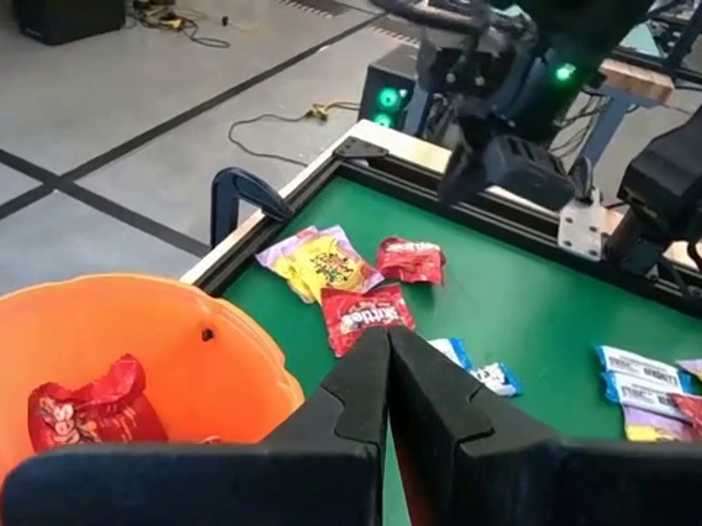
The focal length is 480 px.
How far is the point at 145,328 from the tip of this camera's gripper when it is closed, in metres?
0.20

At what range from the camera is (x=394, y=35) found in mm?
4135

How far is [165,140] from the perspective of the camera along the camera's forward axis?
224.1 centimetres

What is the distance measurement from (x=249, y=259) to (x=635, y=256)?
0.42 metres

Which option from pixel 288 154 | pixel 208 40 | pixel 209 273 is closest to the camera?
pixel 209 273

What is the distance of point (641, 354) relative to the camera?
468mm

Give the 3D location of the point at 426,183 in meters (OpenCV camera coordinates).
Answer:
(0.099, -0.105, 0.629)

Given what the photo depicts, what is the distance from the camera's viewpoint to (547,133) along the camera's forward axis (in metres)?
0.33

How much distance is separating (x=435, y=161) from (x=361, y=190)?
0.15m

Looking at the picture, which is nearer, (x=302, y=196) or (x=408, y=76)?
(x=302, y=196)

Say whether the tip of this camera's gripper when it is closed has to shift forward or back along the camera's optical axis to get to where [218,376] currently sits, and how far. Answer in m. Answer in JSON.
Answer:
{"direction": "forward", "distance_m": 0.156}

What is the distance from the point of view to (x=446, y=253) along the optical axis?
53.5 centimetres

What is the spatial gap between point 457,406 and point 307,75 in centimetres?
334.9

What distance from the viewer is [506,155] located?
0.28 m

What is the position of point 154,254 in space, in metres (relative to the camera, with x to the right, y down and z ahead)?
(-0.692, -0.028, 1.657)

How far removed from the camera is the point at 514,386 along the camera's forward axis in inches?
15.80

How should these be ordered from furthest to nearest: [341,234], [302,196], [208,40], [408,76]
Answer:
[208,40] > [408,76] > [302,196] > [341,234]

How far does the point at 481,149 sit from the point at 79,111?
2530mm

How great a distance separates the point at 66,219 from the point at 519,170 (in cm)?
183.5

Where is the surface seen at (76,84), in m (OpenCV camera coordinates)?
(-1.468, -0.959, 2.509)

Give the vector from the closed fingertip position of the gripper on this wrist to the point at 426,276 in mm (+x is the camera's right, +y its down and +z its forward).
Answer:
(67, -6, 371)

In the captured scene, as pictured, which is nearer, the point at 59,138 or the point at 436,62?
the point at 436,62

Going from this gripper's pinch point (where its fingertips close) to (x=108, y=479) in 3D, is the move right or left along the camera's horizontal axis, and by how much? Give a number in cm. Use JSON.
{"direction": "left", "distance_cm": 2.7}

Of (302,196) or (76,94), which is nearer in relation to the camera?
(302,196)

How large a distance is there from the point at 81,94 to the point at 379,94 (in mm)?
1568

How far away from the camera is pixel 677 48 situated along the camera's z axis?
4.605 feet

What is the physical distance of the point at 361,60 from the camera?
3.52m
